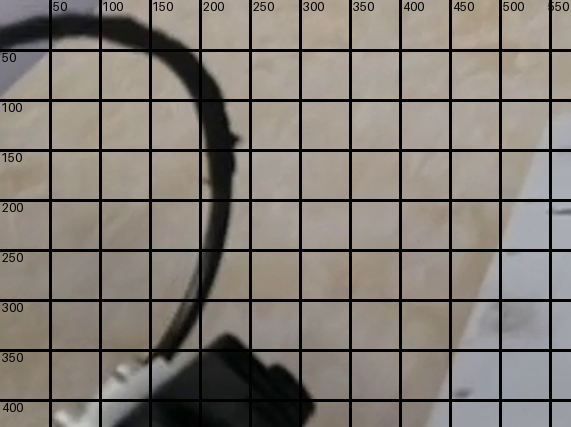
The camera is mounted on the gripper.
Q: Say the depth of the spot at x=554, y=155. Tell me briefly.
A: Close to 39.8 centimeters.
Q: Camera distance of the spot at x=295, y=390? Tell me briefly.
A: 19.0 centimeters from the camera.
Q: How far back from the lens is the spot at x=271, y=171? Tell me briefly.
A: Estimated at 54.9 centimeters.
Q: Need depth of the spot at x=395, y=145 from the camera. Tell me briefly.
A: Estimated at 52.5 centimeters.
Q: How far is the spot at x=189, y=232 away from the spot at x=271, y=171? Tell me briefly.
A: roughly 5.6 centimeters
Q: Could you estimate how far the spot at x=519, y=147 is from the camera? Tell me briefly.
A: Maybe 49.0 centimeters.
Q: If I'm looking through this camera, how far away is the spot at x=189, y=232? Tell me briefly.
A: Approximately 54.4 centimeters.
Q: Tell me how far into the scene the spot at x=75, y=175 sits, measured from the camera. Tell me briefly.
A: Depth: 62.1 centimeters.
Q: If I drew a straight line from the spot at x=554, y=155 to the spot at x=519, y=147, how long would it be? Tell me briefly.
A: It comes to 9.3 centimeters.
